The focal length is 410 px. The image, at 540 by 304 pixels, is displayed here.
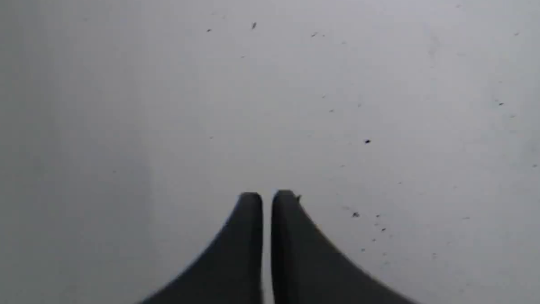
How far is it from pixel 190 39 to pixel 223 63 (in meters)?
0.03

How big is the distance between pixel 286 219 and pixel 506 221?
234mm

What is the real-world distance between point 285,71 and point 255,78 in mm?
20

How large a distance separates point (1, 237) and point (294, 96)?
218mm

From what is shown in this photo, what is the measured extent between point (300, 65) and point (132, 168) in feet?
0.42

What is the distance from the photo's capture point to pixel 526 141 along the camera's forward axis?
0.27 m

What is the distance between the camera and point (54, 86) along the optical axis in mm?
258

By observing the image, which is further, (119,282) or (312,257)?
(119,282)

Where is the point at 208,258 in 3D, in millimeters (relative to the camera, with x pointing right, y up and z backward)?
(-12, -21, -81)

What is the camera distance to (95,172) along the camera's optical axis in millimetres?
268

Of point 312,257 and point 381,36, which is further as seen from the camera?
point 381,36

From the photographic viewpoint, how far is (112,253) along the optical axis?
0.28 meters

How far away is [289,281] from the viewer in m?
0.07

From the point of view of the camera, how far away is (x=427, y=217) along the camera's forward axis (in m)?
0.28

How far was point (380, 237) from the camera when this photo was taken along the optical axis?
0.909 feet

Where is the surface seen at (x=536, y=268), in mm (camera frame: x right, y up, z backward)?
(177, -77, -281)

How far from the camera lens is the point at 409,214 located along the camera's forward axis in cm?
27.5

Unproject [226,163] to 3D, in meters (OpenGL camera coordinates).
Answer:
(-0.029, -0.008, -0.268)

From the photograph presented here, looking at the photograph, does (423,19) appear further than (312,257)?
Yes

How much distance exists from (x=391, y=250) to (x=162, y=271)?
0.15m

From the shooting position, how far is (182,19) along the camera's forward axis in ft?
0.82
